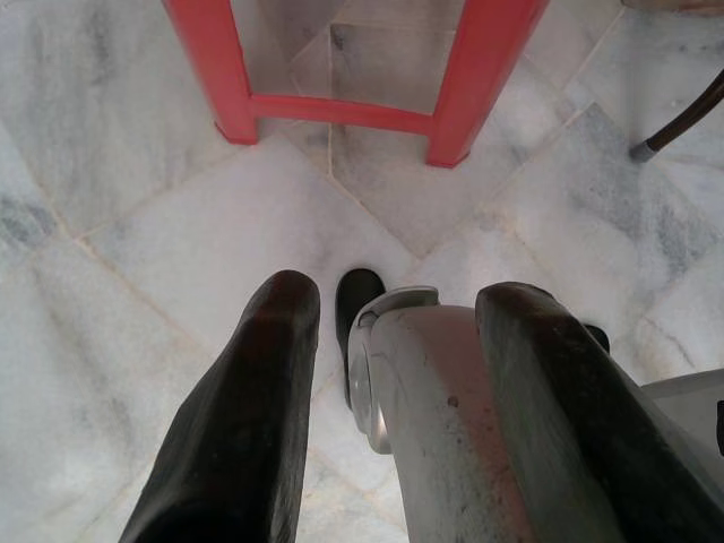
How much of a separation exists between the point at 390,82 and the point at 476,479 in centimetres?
61.4

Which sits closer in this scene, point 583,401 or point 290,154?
point 583,401

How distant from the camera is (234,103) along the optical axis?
1.584ft

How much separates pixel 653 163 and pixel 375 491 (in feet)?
1.992

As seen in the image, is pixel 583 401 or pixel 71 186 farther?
pixel 71 186

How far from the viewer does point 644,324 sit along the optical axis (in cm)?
65.5

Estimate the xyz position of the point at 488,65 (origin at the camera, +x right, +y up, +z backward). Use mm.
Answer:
(98, 166, -364)

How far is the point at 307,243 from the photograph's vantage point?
62.7 centimetres

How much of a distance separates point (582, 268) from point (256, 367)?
26.26 inches

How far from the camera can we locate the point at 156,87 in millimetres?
617

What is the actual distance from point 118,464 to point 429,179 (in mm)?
574

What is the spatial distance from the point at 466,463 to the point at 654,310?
67.1 cm

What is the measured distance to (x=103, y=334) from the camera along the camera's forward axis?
61.7 cm

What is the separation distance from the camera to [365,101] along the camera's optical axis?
0.633 meters

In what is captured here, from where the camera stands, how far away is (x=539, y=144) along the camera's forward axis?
25.37 inches

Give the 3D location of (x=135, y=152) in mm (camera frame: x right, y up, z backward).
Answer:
(-309, 163, -617)

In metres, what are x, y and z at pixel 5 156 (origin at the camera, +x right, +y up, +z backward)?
(-0.481, 0.156, -0.612)

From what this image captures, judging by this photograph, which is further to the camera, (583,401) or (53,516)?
(53,516)

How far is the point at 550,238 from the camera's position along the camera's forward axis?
0.646 meters

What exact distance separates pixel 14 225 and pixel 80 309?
0.143 metres

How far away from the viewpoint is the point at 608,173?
0.649 m
